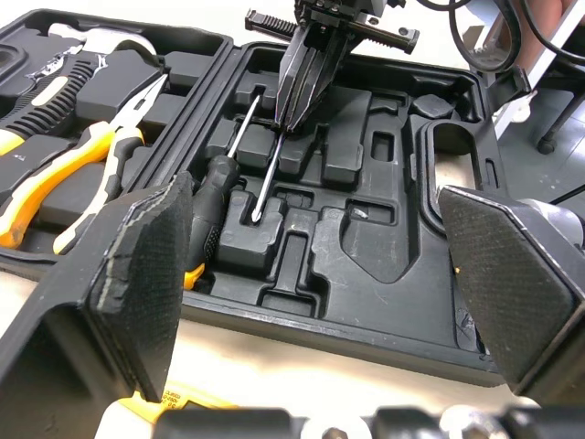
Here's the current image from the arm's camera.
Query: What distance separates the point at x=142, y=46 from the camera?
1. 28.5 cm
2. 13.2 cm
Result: 1
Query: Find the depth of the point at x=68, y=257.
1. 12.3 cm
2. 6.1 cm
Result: 2
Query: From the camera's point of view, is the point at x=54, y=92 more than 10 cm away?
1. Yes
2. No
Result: 1
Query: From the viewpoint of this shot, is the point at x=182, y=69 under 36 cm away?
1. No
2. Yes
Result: 2
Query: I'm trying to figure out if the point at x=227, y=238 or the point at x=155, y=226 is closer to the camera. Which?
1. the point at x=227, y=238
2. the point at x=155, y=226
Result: 2
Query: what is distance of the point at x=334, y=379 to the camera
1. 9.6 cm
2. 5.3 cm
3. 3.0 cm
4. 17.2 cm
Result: 4
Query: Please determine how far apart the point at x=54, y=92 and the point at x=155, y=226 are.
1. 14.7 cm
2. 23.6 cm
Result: 2
